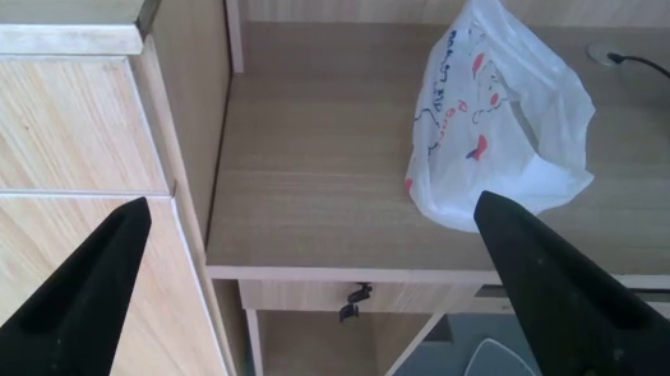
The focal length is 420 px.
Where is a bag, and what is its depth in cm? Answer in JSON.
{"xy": [506, 110], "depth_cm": 38.6}
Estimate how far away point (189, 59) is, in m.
0.353
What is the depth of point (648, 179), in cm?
52.4
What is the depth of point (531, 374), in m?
1.105
